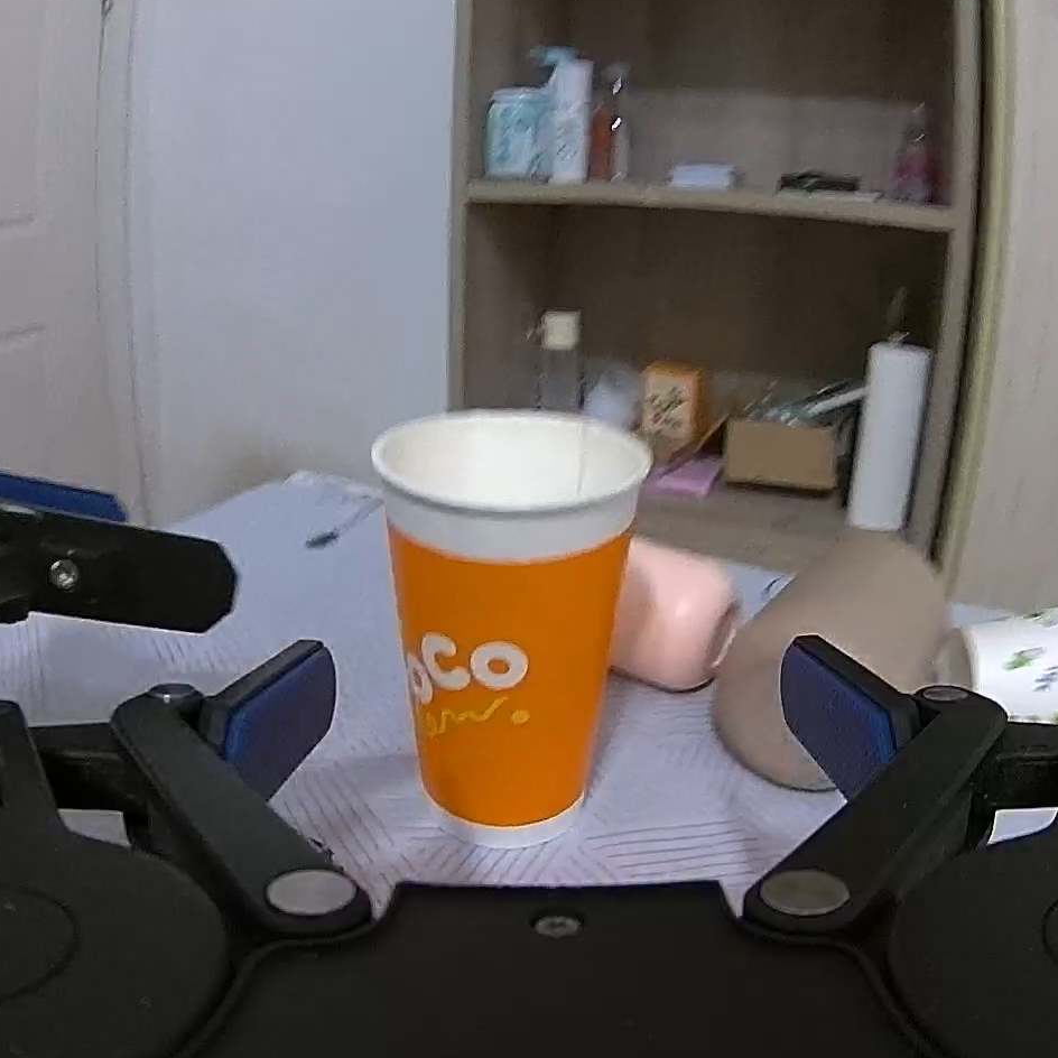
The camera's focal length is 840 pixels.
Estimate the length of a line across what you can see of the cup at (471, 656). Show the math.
Real span: about 14.5 cm
Endpoints: (440, 811), (520, 412)
Span in pixels = sqrt((520 - 440)^2 + (811 - 412)^2) = 407 px
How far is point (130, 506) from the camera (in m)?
1.502
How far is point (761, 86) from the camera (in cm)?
91.8
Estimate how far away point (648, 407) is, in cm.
98.1
